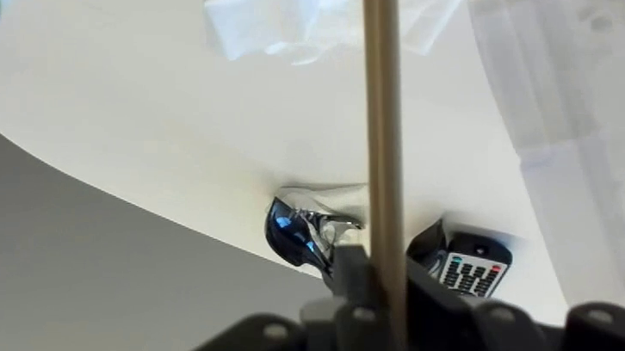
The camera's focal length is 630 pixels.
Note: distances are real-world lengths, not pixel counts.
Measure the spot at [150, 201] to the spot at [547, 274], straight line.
0.404 m
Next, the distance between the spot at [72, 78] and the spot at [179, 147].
0.105 m
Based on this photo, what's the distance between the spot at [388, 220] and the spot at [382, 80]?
0.032 m
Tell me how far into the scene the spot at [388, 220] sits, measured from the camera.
0.147 m
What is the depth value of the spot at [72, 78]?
0.473 m
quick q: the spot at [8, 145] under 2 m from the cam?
No
